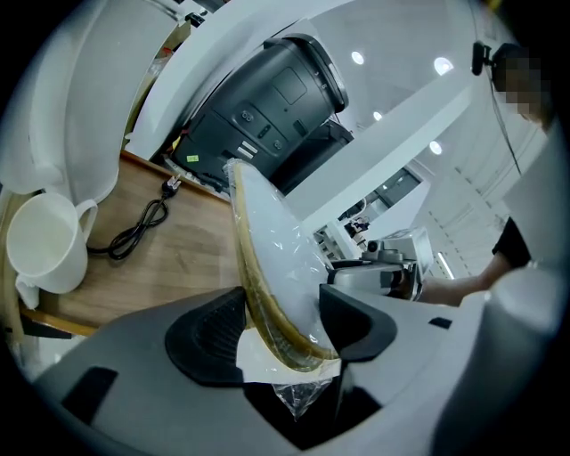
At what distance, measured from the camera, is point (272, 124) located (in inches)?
22.53

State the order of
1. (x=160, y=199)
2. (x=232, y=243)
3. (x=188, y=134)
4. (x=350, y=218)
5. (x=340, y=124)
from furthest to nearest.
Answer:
1. (x=350, y=218)
2. (x=340, y=124)
3. (x=188, y=134)
4. (x=232, y=243)
5. (x=160, y=199)

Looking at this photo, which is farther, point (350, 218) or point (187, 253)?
point (350, 218)

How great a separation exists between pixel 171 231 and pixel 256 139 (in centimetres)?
61.5

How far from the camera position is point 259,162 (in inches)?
28.35

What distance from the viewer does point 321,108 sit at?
582 millimetres

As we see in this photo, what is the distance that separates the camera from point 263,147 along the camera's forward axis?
25.74 inches

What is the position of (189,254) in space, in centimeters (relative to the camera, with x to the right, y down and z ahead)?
(-15.7, 4.8, 19.2)

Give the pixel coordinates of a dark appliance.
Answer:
(271, 98)

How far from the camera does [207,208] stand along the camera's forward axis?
27.0 centimetres

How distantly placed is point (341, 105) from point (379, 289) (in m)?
0.905

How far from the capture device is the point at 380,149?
538mm

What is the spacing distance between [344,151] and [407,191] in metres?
5.616

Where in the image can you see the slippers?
[271,257]

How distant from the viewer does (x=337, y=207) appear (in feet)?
2.349

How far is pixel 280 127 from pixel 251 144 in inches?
6.72

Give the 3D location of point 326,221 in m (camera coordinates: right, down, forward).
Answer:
(0.258, -0.023, 0.806)

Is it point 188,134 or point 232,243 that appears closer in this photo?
point 232,243

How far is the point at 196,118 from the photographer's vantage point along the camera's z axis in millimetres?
473
